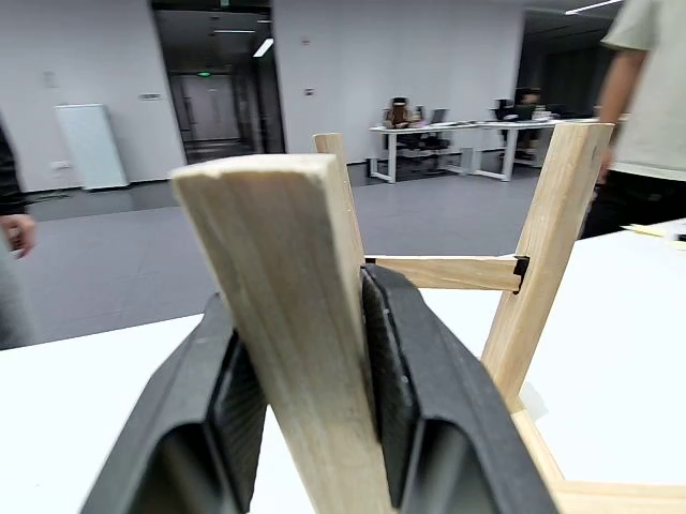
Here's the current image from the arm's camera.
Query: In this picture, how far from the camera is the spot at column 609, row 407?
Result: 11.0 inches.
Query: In this picture, how far from the camera is the spot at column 228, row 351?
Result: 2.5 inches.
Query: In this picture, how far from the camera is the spot at column 619, row 390?
Result: 11.7 inches.
Query: In this picture, how far from the camera is the spot at column 77, row 490?
Result: 9.2 inches.
Query: In this picture, how far from the camera is the spot at column 470, row 284?
Result: 8.5 inches.
Query: In this picture, how far from the camera is the spot at column 670, row 405?
Result: 10.9 inches.
Query: Roughly how far is the spot at column 670, row 405 from the spot at column 77, row 490 in the actual scene?
Result: 18.9 inches.
Query: Tell me the distance from the camera to the spot at column 332, row 469.
Result: 3.3 inches.
